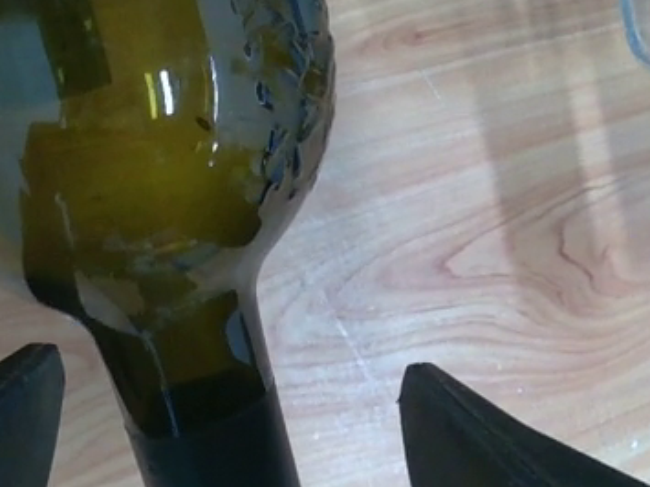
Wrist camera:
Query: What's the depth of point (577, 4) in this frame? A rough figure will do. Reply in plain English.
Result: In camera coordinates, point (577, 4) has a depth of 25 centimeters.
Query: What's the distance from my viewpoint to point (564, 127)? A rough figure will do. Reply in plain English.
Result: Along the camera's viewing axis, point (564, 127) is 25 centimeters out.
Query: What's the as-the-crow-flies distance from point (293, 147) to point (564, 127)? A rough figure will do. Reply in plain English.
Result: distance from point (293, 147) to point (564, 127) is roughly 16 centimeters
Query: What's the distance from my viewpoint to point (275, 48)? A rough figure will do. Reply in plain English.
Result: From the viewpoint of this photo, point (275, 48) is 11 centimeters away.
